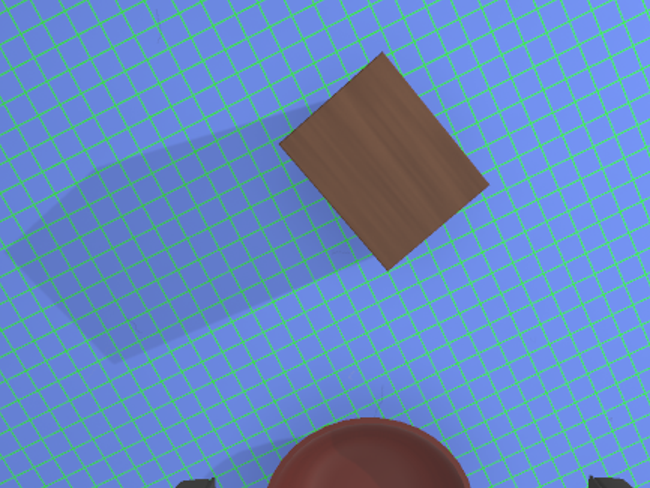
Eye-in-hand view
1. Which would the camera see as farther away: the block at (x=385, y=162) or the spot at (x=66, y=413)? Return JSON.
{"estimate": "spot at (x=66, y=413)"}
2. What is the direct line distance between the block at (x=385, y=162) and the spot at (x=66, y=413) (millimetres)? Roughly is fine. Return JSON.
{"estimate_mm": 223}
3. Distance from the spot at (x=257, y=113) to the spot at (x=321, y=26) (millimetres)? Roughly is fine. Return JSON.
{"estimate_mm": 53}
4. How far from the spot at (x=533, y=476) is the spot at (x=98, y=341) (millimetres)? Roughly is fine. Return JSON.
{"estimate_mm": 248}
